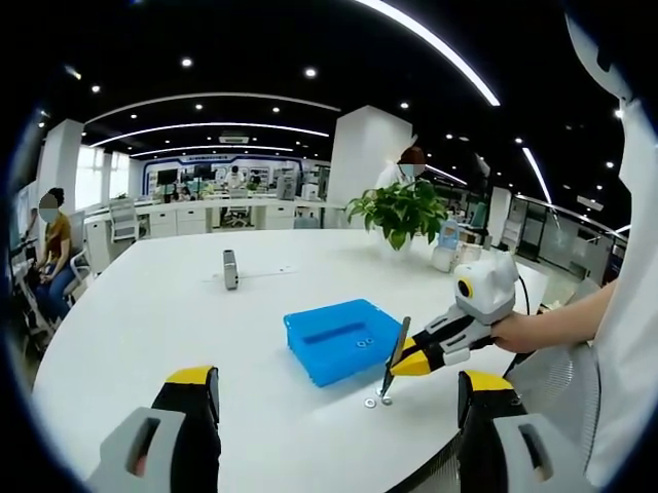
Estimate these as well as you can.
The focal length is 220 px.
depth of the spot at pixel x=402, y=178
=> 156.8cm
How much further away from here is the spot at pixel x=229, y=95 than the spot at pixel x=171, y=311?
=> 205.0cm
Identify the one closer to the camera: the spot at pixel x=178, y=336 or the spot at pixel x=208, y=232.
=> The spot at pixel x=178, y=336
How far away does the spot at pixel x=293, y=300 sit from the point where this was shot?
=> 47.7cm
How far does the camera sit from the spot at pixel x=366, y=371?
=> 30.0cm
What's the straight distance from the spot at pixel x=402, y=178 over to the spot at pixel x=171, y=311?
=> 168.0cm
